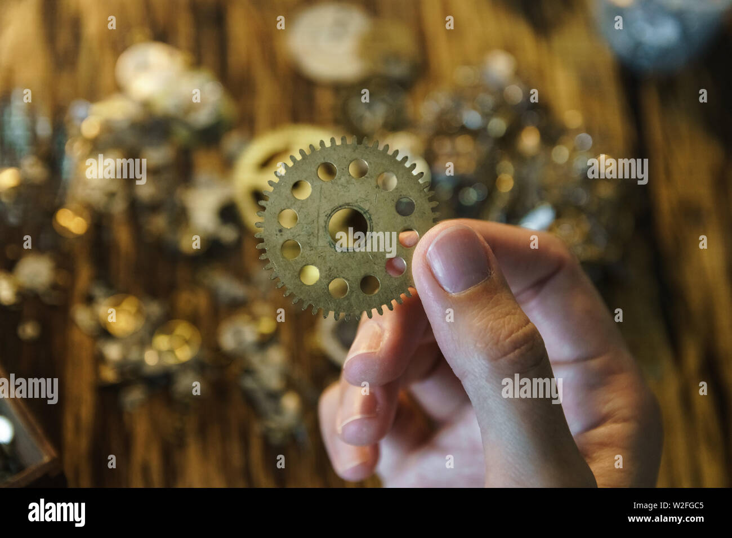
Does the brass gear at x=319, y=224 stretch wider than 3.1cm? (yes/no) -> Yes.
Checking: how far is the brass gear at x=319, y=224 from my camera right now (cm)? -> 19.9cm.
